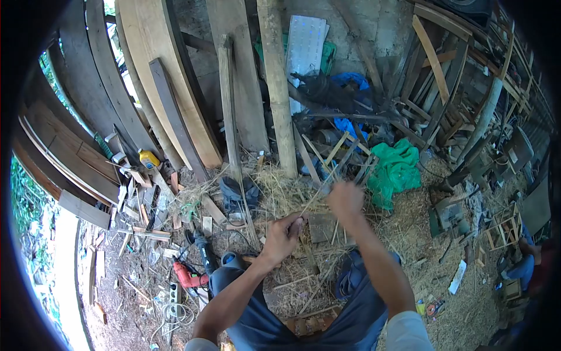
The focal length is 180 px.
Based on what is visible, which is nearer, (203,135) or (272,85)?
(272,85)

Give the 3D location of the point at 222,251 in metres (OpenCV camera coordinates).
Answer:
(-0.331, 0.361, 0.831)

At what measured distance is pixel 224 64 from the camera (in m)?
0.609

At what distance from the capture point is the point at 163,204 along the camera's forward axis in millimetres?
960

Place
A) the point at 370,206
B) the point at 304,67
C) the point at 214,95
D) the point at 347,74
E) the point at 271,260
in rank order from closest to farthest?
the point at 271,260 → the point at 370,206 → the point at 304,67 → the point at 214,95 → the point at 347,74

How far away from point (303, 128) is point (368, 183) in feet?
1.810

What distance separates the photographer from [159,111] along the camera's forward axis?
2.357 ft

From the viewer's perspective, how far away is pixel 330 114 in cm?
90.9

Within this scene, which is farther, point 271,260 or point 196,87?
point 196,87

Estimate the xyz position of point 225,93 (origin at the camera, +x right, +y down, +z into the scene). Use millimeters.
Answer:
(-264, -371, 675)

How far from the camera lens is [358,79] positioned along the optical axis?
1.104m

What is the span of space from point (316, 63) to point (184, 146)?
0.885m

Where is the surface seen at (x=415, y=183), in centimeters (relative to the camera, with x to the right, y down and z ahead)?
(68.1, 1.6, 78.1)

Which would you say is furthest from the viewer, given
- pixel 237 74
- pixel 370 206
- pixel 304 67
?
pixel 304 67

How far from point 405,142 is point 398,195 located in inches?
11.90

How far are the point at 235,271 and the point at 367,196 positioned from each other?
714 millimetres

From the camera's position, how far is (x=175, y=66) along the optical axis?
54.3 centimetres

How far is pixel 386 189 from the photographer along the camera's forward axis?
0.795m

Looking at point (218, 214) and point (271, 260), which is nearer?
point (271, 260)

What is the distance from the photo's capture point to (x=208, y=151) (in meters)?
0.985

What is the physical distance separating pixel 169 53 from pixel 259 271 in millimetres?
860

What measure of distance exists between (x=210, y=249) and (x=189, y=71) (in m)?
0.916

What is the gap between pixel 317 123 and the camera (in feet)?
3.676
